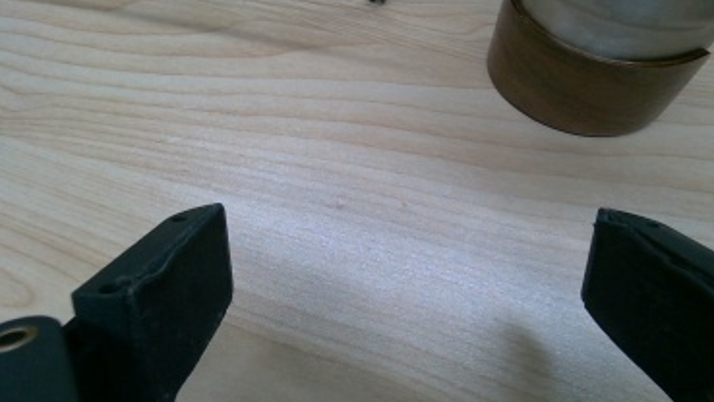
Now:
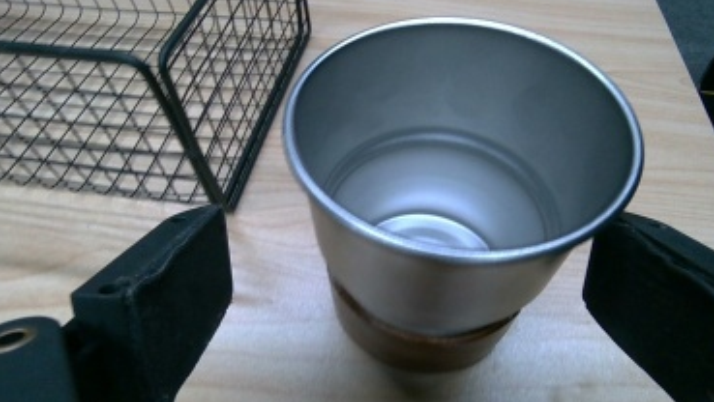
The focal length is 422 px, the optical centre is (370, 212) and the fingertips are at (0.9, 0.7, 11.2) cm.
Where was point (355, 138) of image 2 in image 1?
out of view
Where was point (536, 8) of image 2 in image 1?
out of view
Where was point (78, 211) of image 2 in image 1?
out of view
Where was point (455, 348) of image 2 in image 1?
[629, 74]
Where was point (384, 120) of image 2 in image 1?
out of view
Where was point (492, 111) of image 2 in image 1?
out of view
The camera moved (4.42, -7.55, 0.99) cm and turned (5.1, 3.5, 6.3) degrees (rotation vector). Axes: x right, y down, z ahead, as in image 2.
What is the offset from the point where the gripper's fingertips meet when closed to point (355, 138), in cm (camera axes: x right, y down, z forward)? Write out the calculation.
Match in image 1: out of view, so can't triangulate
Estimated depth ≈ 13.0 cm
Right of the camera = (x - centre x) × depth / focal length = (355 - 370) × 13.0 / 422 = -0.5 cm
Down from the camera = (y - centre y) × depth / focal length = (138 - 212) × 13.0 / 422 = -2.3 cm
From the fingertips = (right, down, depth) - fingertips = (-0.5, -2.3, 13.0) - (0.9, 0.7, 11.2) = (-1.4, -3.0, 1.8) cm
Would closing now pinch that exact spot? no
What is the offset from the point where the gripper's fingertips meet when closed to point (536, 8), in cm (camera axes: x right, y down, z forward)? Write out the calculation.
Match in image 1: out of view, so can't triangulate
Estimated depth ≈ 27.8 cm
Right of the camera ≈ 11.0 cm
Down from the camera ≈ -13.6 cm
From the fingertips = (right, down, depth) - fingertips = (11.0, -13.6, 27.8) - (0.9, 0.7, 11.2) = (10.1, -14.3, 16.6) cm
Would closing now pinch that exact spot? no
